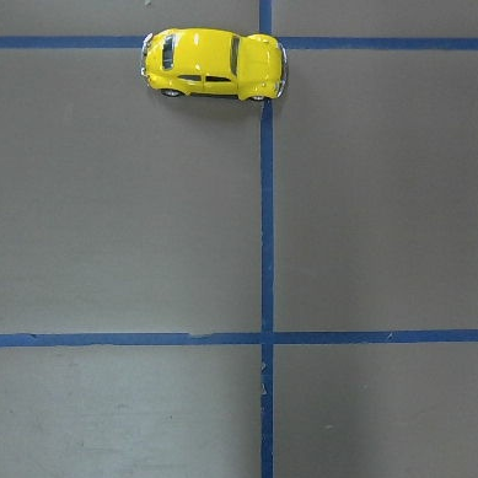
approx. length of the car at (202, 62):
4 inches
